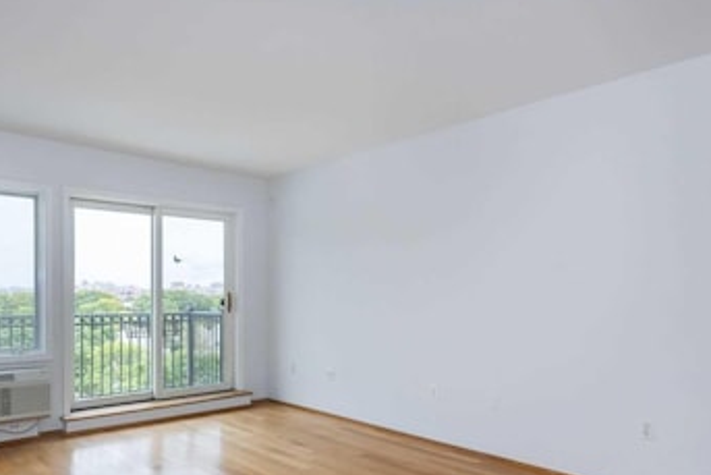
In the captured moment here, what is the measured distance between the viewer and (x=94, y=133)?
466 centimetres

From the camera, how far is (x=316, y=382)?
5539mm

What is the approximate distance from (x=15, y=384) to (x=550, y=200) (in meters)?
4.47

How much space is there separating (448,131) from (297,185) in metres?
2.09

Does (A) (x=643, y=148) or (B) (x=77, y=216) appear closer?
(A) (x=643, y=148)

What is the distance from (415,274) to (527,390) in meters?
1.39

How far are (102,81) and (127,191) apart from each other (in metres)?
1.87

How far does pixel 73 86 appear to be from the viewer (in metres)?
3.64

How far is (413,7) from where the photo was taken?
2669 millimetres

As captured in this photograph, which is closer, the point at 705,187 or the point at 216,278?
the point at 705,187

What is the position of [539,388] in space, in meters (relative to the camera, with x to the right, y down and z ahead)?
(1.31, 1.09, 3.65)

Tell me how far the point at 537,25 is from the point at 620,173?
1173mm

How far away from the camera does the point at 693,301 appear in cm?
306

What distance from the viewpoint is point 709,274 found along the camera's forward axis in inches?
119

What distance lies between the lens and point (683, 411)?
3.02m

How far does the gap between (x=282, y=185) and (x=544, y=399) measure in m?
3.80

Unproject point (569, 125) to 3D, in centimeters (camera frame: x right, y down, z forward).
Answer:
(146, -74, 373)

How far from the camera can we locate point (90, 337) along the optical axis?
5.04 m

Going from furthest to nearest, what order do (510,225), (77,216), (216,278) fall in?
1. (216,278)
2. (77,216)
3. (510,225)

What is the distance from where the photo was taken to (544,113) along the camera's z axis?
3.87m

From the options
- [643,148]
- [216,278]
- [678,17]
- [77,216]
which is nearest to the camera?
[678,17]

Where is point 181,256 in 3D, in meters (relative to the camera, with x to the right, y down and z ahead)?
(-1.88, 0.24, 5.72)
